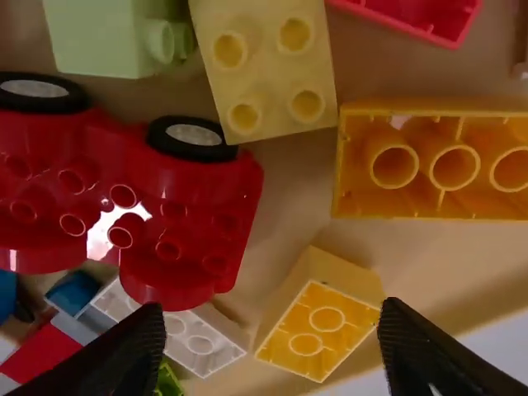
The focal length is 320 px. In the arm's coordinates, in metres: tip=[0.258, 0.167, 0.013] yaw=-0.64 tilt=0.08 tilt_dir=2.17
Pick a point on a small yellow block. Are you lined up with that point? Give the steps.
Small yellow block: pixel (322, 329)
Going straight down, the gripper lands at: (280, 243)
Error right in the image ~ 0.018 m
Error up in the image ~ -0.028 m
Image right, in the arm's axes = (cos(yaw), sin(yaw)) = (cos(-0.64), sin(-0.64)) = (0.802, -0.597)
Image up, in the arm's axes = (-sin(yaw), cos(yaw)) = (0.597, 0.802)
Move = error right * image right + error up * image up = 0.018 * (0.802, -0.597) + (-0.028) * (0.597, 0.802) = (-0.002, -0.033) m
Goal = tip + move = (0.258, 0.167) + (-0.002, -0.033) = (0.256, 0.134) m
Length of the move = sqrt((-0.002)**2 + (-0.033)**2) = 0.033 m
Lined up (within 0.02 m)? 0.033 >= 0.02, so no
